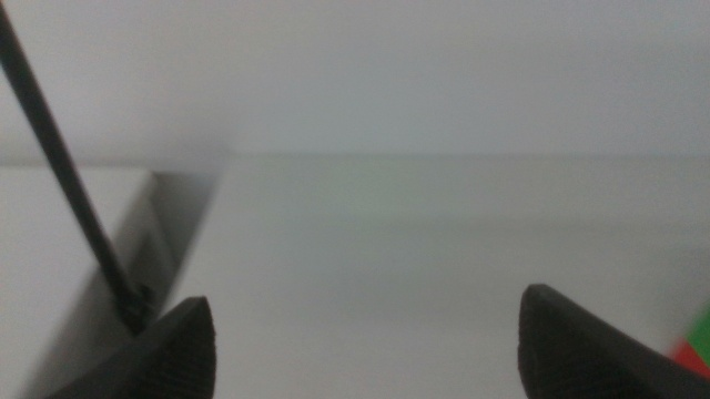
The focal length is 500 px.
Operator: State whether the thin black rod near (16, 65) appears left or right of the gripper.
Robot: Left, as far as I can tell.
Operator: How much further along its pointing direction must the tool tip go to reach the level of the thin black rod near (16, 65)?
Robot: The thin black rod near (16, 65) is 32.1 centimetres ahead.
